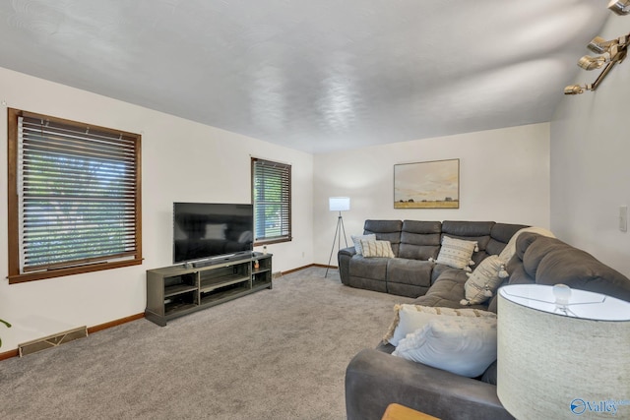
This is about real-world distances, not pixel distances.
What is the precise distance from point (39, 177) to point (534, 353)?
360 cm

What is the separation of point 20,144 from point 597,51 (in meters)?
4.19

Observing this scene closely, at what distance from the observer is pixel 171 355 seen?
8.04 ft

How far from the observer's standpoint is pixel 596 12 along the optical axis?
1697mm

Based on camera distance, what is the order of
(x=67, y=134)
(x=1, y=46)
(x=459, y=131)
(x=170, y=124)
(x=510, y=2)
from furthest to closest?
(x=459, y=131) → (x=170, y=124) → (x=67, y=134) → (x=1, y=46) → (x=510, y=2)

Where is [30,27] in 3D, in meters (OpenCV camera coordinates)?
(-1.83, -1.18, 1.84)

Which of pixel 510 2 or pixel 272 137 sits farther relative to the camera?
pixel 272 137

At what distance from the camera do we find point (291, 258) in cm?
552

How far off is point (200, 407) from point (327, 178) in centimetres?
468

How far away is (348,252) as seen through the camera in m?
4.68

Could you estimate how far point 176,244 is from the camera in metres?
3.38

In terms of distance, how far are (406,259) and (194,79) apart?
3.70m

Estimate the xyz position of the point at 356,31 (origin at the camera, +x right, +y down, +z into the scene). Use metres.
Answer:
(0.28, -1.18, 1.89)

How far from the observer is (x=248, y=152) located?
15.3ft

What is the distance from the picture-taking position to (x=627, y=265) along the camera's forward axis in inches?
59.2

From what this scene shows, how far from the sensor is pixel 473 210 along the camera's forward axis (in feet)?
14.9

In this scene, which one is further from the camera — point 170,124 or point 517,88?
point 170,124

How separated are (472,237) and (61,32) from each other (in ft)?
16.0

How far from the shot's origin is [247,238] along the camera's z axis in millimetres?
4285

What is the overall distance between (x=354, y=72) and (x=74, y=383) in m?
3.23

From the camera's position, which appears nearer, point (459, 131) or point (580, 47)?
point (580, 47)

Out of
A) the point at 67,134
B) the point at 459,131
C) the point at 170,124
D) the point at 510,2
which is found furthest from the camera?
the point at 459,131

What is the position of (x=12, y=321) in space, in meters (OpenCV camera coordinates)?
(-2.60, 0.95, 2.45)
